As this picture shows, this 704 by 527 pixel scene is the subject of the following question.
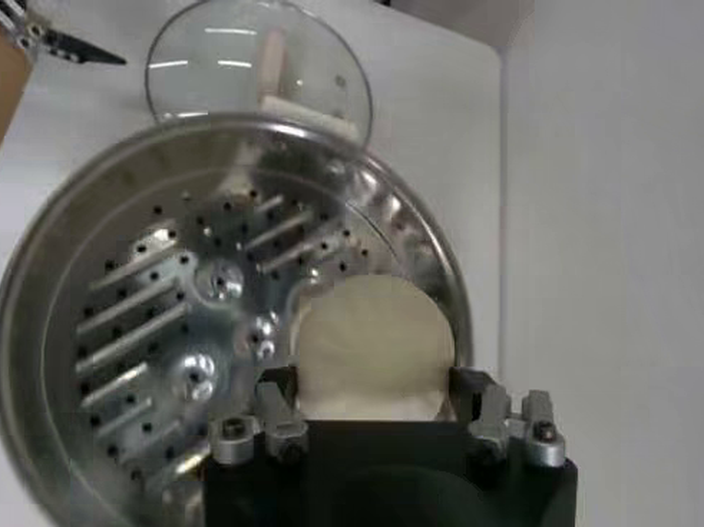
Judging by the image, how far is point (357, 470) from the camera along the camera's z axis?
13.9cm

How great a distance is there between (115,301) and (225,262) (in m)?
0.083

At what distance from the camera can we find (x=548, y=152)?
0.606m

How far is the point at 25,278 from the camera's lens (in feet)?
0.870

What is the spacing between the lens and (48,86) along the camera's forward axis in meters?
0.526

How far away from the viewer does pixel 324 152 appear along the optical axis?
36.4 centimetres

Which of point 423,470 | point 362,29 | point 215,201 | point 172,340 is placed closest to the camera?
point 423,470

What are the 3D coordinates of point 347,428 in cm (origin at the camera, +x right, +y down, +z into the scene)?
(-0.2, 5.6, 16.0)

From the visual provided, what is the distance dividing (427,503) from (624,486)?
1.182ft

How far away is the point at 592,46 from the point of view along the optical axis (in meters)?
0.570

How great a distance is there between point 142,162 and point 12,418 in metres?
0.173

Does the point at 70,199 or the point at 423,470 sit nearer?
the point at 423,470

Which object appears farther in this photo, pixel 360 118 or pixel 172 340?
pixel 360 118

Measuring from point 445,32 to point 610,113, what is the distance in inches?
12.90

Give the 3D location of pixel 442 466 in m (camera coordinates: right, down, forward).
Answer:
(0.027, 0.061, 0.143)

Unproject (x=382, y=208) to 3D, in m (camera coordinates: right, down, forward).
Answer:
(0.024, -0.045, 0.388)

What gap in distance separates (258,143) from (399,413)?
232 mm

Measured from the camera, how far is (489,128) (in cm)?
70.9

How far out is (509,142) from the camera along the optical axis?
2.308 feet

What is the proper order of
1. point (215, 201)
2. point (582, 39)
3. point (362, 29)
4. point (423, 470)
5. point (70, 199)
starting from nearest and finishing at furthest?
point (423, 470), point (70, 199), point (215, 201), point (582, 39), point (362, 29)

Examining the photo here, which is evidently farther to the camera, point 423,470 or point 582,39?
point 582,39

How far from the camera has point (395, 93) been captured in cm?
67.1

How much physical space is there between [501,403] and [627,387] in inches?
11.97
